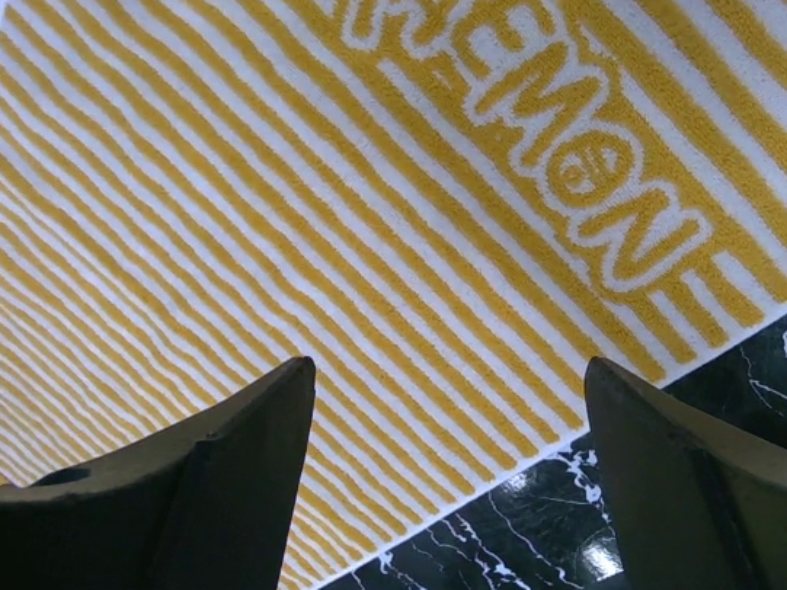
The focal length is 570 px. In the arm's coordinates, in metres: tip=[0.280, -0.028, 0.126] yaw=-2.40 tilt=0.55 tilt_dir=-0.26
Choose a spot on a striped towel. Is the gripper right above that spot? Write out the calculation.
Striped towel: pixel (447, 172)
Spot straight below the gripper: (532, 245)
Error right in the picture ≈ -0.037 m
Error up in the picture ≈ 0.030 m
Picture right, in the arm's axes = (cos(yaw), sin(yaw)) = (cos(-2.40), sin(-2.40)) = (-0.737, -0.675)
Picture up, in the arm's axes = (-sin(yaw), cos(yaw)) = (0.675, -0.737)
Move = error right × picture right + error up × picture up = -0.037 × (-0.737, -0.675) + 0.030 × (0.675, -0.737) = (0.048, 0.003) m
Target = tip + move = (0.280, -0.028) + (0.048, 0.003) = (0.328, -0.025) m
Length of the move = √(0.048² + 0.003²) = 0.048 m
Lined up (within 0.02 m)? 0.048 ≥ 0.02, so no
